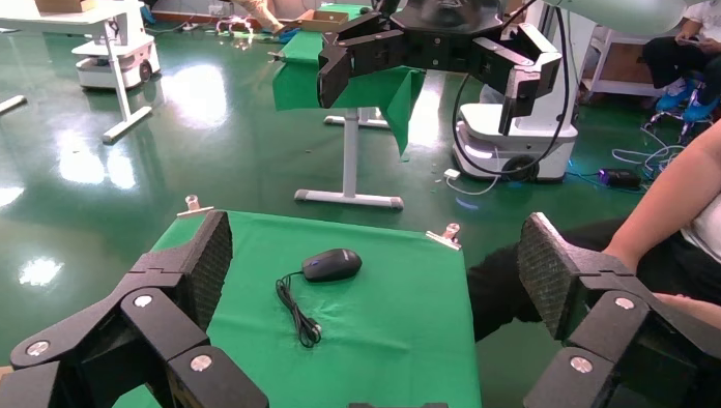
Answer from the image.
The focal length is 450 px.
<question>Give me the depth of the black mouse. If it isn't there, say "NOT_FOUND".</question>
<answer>Maybe 2.5 ft.</answer>
